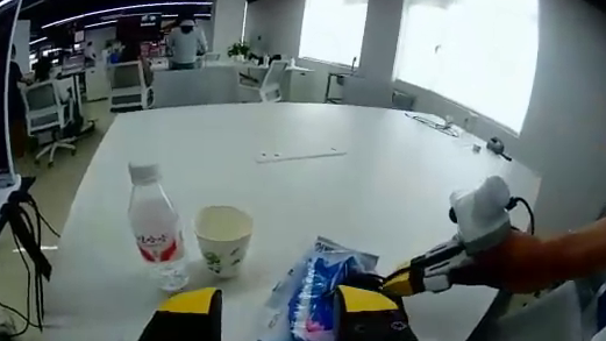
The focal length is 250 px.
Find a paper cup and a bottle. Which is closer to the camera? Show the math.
Paper cup: pixel (222, 228), depth ≈ 30.9 cm
Bottle: pixel (152, 217), depth ≈ 21.4 cm
Compare the depths: 21.4 < 30.9
Closer to the camera: bottle
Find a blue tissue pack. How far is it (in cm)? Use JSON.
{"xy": [296, 339], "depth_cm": 22.8}
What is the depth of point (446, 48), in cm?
192.9
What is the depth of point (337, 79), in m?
3.03
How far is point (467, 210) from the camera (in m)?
0.20
